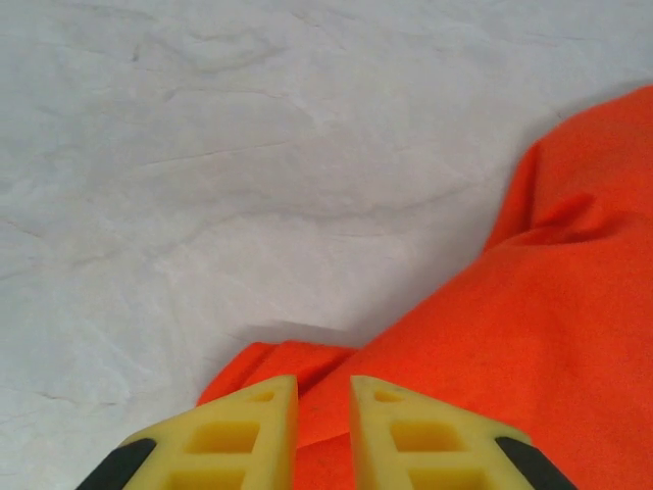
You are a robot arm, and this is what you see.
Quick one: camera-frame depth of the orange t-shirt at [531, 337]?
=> approximately 20.7 cm
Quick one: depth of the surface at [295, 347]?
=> approximately 22.8 cm
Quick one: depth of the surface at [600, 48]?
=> approximately 26.1 cm
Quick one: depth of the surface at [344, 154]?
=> approximately 25.8 cm
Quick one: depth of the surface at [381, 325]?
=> approximately 23.8 cm
